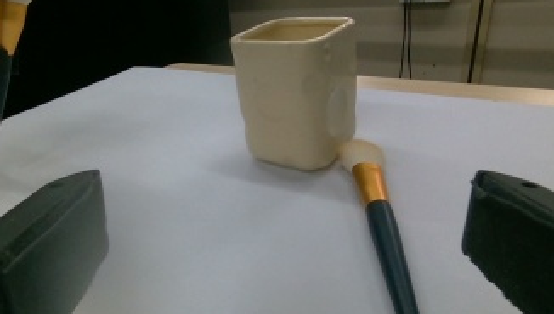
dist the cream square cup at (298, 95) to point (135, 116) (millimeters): 278
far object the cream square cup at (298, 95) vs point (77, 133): point (77, 133)
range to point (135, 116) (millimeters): 465
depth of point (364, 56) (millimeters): 1566
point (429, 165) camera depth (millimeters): 301
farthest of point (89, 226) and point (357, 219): point (357, 219)
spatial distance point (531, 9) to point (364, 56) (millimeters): 561
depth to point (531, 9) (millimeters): 1250
